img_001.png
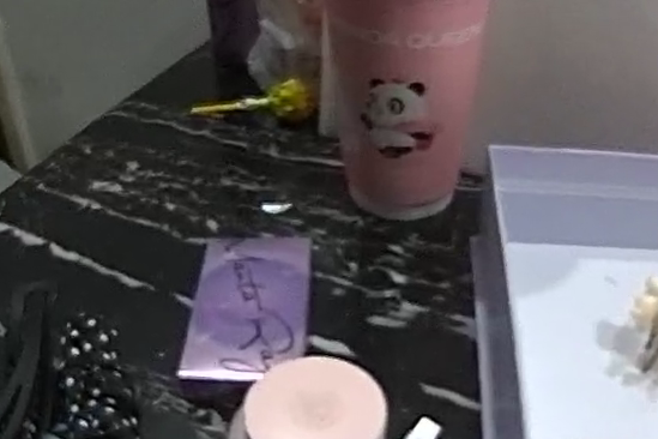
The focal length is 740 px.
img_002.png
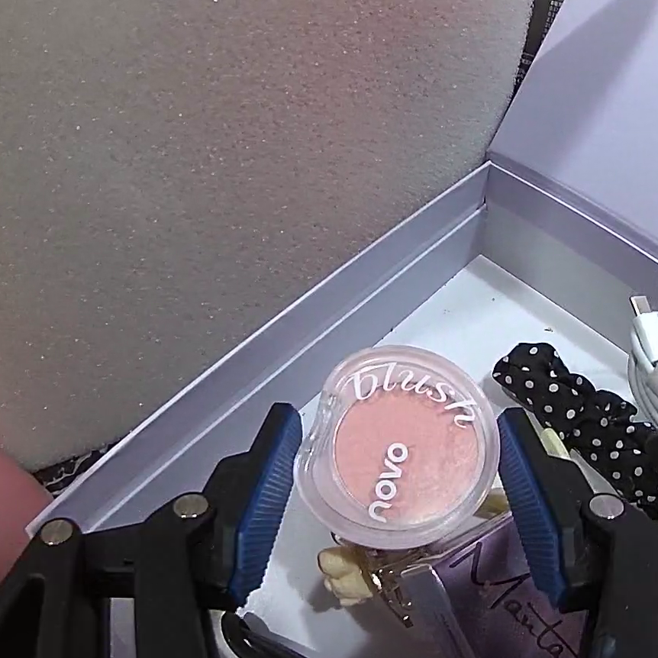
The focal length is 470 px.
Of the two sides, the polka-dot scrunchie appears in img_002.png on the right.
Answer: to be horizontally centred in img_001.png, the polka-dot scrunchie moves right.
